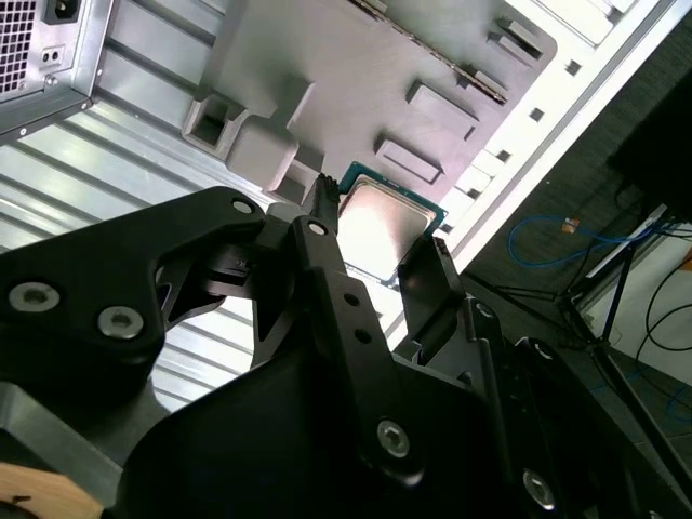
1. Which is closer to the camera if you compare pixel <460, 384> and pixel <511, 128>? Tell me briefly.
Pixel <460, 384> is closer.
2. Seen from the camera, which is farther off, pixel <643, 30> or pixel <70, 471>? Tell me briefly.
It would be pixel <643, 30>.
3. Pixel <669, 146> is how far from the camera in centimetres? Tell me briefly.
I'd say 109.1 centimeters.
4. Taking 15 centimeters as the threshold, is pixel <175, 241> beyond it from the camera?
No
5. How far off is pixel <604, 175> from whoever took this picture in centimetres? Tell me briefly.
Maybe 123.1 centimeters.
